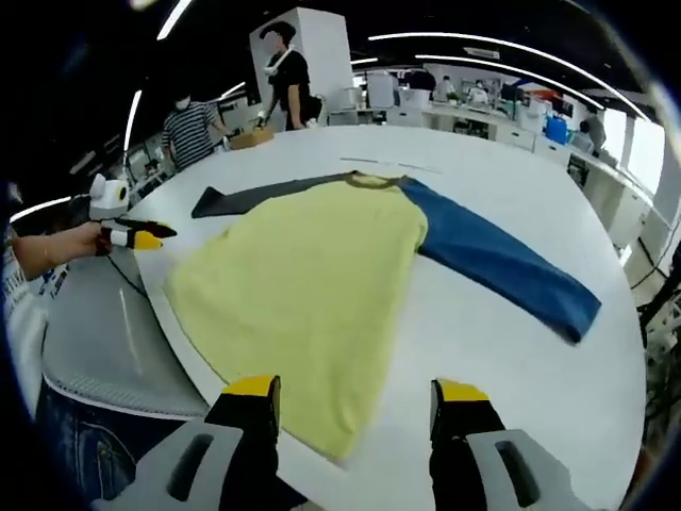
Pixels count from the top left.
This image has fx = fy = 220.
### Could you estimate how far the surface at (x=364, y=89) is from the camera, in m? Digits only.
2.05

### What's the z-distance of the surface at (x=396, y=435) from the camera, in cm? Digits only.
13

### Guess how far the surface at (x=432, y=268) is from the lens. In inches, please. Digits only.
10

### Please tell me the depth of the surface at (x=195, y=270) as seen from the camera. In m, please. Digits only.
0.30

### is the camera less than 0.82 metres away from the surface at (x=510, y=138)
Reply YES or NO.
NO

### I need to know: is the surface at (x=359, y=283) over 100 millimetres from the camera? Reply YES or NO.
YES

